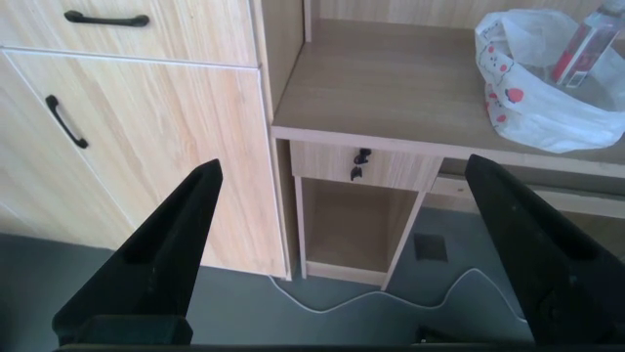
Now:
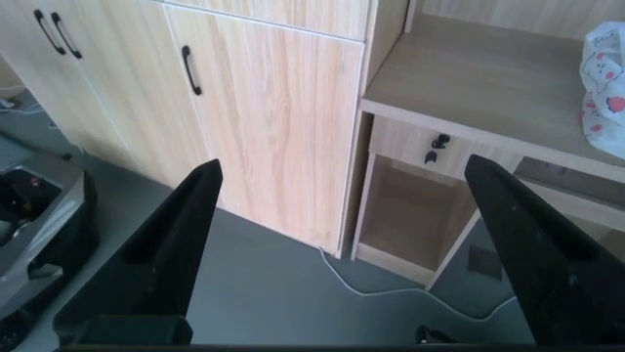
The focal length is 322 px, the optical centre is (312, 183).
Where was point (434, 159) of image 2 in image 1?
[359, 174]
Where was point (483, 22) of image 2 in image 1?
[382, 21]
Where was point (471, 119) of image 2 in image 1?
[387, 129]
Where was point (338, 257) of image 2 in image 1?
[289, 279]
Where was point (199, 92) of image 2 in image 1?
[85, 144]
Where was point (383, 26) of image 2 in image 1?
[277, 45]
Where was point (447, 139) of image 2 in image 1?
[369, 152]
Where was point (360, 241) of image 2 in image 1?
[308, 259]
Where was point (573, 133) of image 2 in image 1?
[483, 126]
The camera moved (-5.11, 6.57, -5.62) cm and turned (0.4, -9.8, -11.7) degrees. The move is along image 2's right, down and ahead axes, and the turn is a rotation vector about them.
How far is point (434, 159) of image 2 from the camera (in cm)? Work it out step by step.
In image 1: (359, 174)
Lens distortion: small
Corrected for the turn = (359, 174) rotated by (-0.4, 9.8, 11.7) degrees = (418, 192)
Disparity in y = 192 - 159 = 33 px
Pixels from centre = 192 - 183 = 9 px
Depth = (focal length * move down - pixels from centre * move ahead) / disparity = (322 * 6.57 - 9 * (-5.62)) / 33 = (2115.54 - (-50.58)) / 33 = 2166.12 / 33 = 65.6 cm
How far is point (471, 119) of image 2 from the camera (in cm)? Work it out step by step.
In image 1: (387, 129)
Lens distortion: small
Corrected for the turn = (387, 129) rotated by (-0.4, 9.8, 11.7) degrees = (458, 151)
Disparity in y = 151 - 119 = 32 px
Pixels from centre = 151 - 183 = -32 px
Depth = (focal length * move down - pixels from centre * move ahead) / disparity = (322 * 6.57 - (-32) * (-5.62)) / 32 = (2115.54 - 179.84) / 32 = 1935.7 / 32 = 60.5 cm
